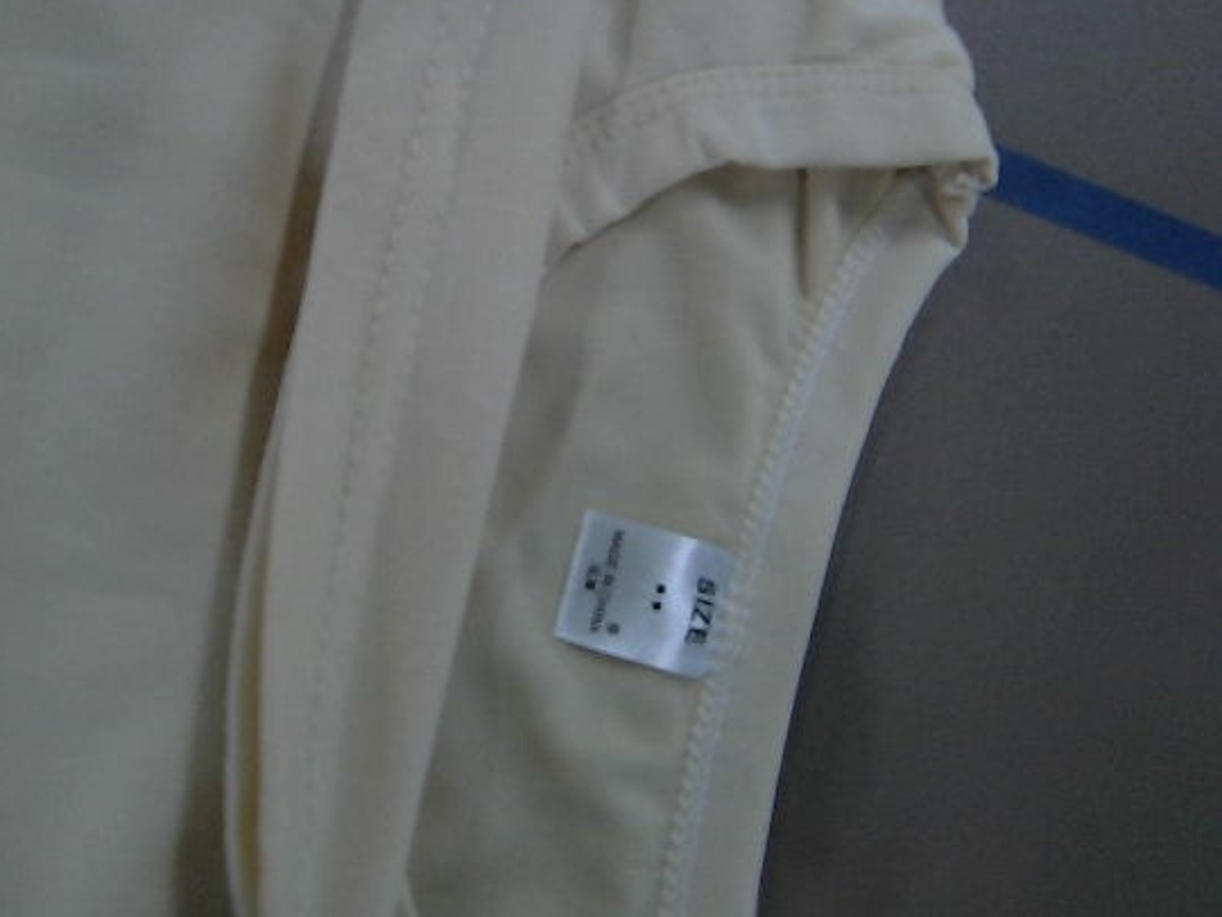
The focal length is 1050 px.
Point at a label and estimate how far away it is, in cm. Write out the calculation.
Position in the image: (646, 587)
Edge pixels: (568, 574), (719, 615)
Apparent size = √((719 - 568)² + (615 - 574)²) = 156 px
Real size ≈ 2.5 cm
Distance from the camera = focal length × real size / apparent size = 1050 × 2.5 / 156 = 16.8 cm
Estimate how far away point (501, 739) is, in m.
0.156
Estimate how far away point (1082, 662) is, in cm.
17.8
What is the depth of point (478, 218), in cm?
15.5
